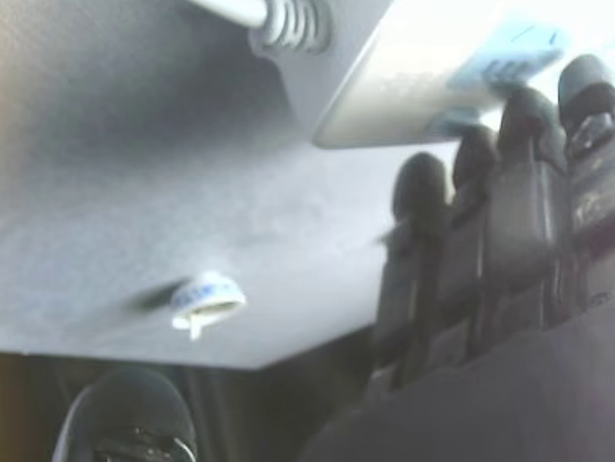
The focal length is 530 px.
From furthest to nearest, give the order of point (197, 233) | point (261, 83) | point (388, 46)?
1. point (197, 233)
2. point (261, 83)
3. point (388, 46)

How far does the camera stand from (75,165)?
0.192 metres

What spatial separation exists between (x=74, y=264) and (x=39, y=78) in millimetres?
124

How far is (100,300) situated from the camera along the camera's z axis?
0.312 m

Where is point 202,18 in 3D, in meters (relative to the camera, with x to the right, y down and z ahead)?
(-0.025, -0.053, 0.148)

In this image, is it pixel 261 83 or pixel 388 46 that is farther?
pixel 261 83

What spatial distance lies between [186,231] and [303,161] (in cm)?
6.8

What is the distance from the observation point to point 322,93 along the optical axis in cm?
13.9

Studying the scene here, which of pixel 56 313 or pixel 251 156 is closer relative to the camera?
pixel 251 156

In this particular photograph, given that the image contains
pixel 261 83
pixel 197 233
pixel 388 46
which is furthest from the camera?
pixel 197 233

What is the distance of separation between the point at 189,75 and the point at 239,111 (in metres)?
0.027

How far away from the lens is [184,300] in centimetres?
32.0

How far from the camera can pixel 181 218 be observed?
25.2 centimetres

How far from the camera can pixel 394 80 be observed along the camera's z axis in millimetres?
130

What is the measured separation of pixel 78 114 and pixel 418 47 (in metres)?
0.100

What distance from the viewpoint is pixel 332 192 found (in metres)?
0.278

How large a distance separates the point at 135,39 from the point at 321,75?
47 millimetres

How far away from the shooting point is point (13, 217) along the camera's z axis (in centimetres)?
20.9

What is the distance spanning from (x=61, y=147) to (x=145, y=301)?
17.5 cm

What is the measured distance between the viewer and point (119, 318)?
0.352 meters

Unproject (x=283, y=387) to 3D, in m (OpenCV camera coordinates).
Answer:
(-0.033, 0.222, 0.764)

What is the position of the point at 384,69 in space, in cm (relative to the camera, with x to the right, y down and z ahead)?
(1.8, -3.7, 12.7)

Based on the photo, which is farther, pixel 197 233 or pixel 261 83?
pixel 197 233
